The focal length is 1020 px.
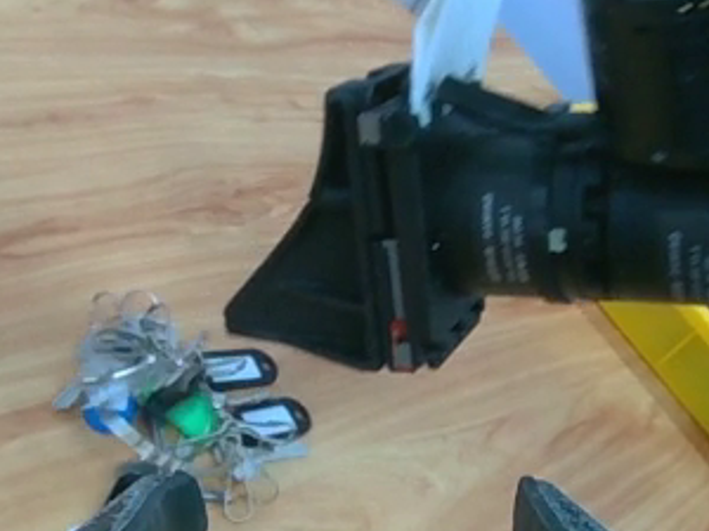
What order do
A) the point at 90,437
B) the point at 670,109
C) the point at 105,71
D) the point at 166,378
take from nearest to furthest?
the point at 670,109
the point at 90,437
the point at 166,378
the point at 105,71

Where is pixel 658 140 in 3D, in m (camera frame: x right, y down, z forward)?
(0.081, -0.033, 0.278)

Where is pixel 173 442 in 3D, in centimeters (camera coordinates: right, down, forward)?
(-8.2, 8.0, 45.6)

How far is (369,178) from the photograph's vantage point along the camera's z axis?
32.6cm

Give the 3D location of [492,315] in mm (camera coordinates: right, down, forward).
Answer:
(86, 32, 639)

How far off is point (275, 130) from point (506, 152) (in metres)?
0.35

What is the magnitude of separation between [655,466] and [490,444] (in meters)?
0.13

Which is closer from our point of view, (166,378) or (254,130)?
(166,378)

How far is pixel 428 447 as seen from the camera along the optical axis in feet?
1.75

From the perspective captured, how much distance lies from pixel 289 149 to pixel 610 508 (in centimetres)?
29.3

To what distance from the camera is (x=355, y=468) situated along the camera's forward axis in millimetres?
499

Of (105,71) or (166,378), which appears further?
(105,71)

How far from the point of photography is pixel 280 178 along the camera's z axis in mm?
628

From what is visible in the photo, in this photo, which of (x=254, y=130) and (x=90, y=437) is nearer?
(x=90, y=437)

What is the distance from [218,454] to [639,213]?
9.46 inches

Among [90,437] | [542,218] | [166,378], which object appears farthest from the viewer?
[166,378]

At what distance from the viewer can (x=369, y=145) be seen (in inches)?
12.68

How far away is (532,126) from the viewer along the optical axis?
327 millimetres

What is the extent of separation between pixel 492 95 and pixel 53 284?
0.25 meters

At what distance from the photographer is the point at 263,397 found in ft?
1.63

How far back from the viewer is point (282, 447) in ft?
1.59

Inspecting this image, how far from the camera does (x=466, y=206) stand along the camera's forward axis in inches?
12.87

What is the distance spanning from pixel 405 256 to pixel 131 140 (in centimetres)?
29.8
